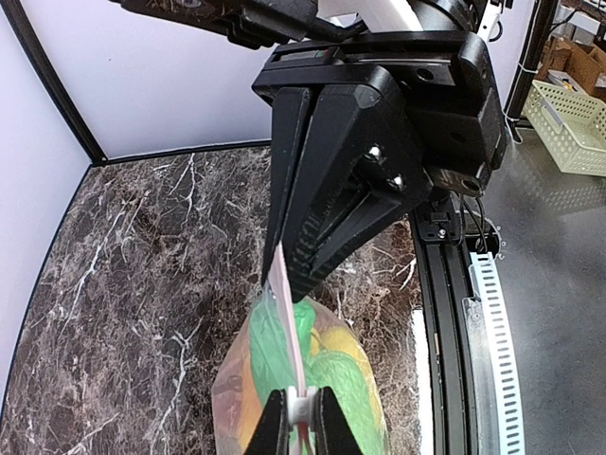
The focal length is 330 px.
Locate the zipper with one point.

(288, 331)

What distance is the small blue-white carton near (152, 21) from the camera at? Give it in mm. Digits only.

not in the image

